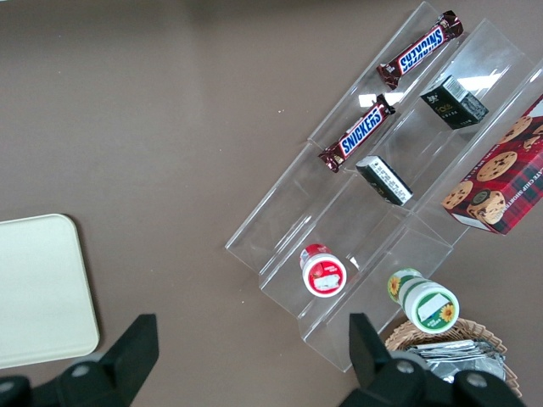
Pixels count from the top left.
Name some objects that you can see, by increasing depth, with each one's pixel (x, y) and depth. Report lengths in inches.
- white bottle red cap: [324, 275]; 15.5 in
- chocolate bar: [373, 169]; 16.6 in
- small black box: [460, 108]; 16.9 in
- chocolate bar: [338, 152]; 19.5 in
- clear plastic tray: [374, 238]; 23.4 in

